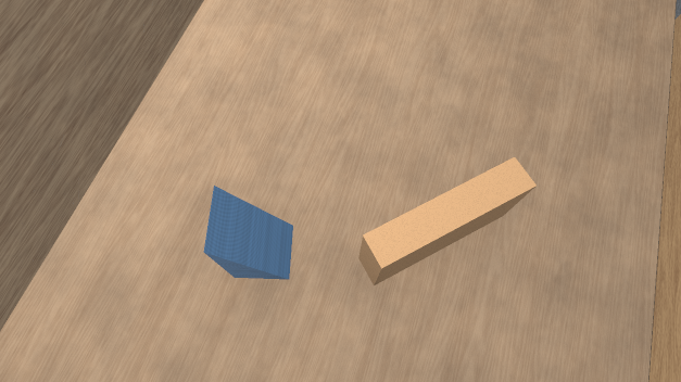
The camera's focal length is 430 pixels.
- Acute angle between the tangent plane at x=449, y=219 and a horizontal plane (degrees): 0
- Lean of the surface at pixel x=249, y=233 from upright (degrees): 27
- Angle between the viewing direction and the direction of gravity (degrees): 22
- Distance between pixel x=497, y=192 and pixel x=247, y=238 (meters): 0.23
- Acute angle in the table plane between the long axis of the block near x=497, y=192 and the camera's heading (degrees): 62
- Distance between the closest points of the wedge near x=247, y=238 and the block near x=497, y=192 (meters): 0.07
